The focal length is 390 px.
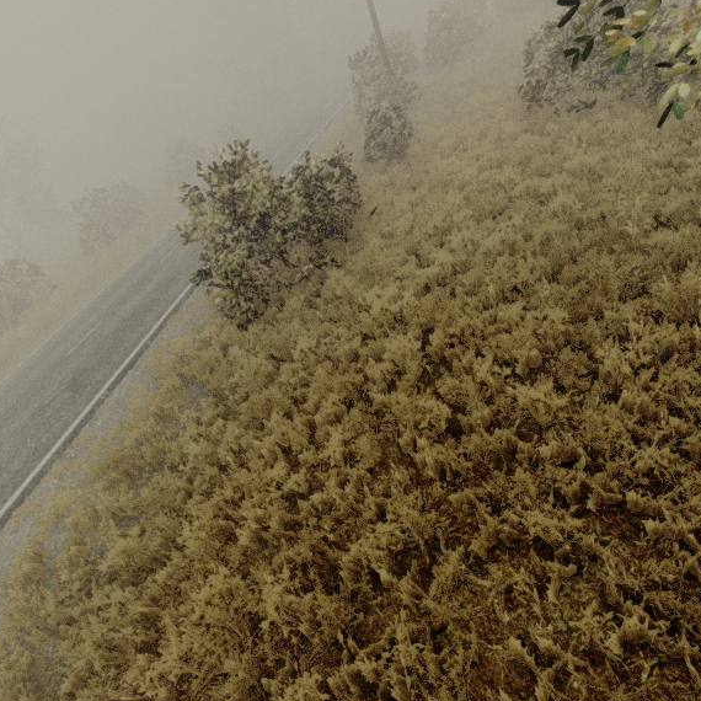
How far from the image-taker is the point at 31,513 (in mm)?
7546

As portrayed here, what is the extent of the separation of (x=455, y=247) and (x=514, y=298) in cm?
178

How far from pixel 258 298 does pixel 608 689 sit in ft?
27.3

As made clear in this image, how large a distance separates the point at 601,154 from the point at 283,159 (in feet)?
62.5

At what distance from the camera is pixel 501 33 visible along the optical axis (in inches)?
905

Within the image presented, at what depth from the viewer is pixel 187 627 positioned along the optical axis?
428 cm

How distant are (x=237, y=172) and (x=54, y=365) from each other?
937cm

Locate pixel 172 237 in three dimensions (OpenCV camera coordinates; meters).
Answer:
(-9.10, -5.76, 19.57)

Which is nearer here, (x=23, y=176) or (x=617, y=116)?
(x=617, y=116)

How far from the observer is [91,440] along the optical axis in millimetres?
8667

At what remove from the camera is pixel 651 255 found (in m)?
6.32

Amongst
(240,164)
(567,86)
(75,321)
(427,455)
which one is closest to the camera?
(427,455)

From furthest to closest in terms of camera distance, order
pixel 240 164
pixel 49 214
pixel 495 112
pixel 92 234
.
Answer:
pixel 49 214 → pixel 92 234 → pixel 495 112 → pixel 240 164

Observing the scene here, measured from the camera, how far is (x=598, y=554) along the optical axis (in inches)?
152

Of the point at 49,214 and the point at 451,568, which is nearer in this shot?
the point at 451,568

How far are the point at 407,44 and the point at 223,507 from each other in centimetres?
3222

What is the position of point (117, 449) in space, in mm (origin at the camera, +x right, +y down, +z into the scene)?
(-4713, 1988, 7815)

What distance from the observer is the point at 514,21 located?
83.4 feet

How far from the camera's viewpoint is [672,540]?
12.0ft

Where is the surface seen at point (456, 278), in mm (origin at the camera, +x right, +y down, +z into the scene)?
(2106, -1446, 7906)

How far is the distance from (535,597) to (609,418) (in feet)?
6.67

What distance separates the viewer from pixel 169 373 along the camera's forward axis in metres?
8.76

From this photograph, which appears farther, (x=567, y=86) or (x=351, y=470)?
(x=567, y=86)
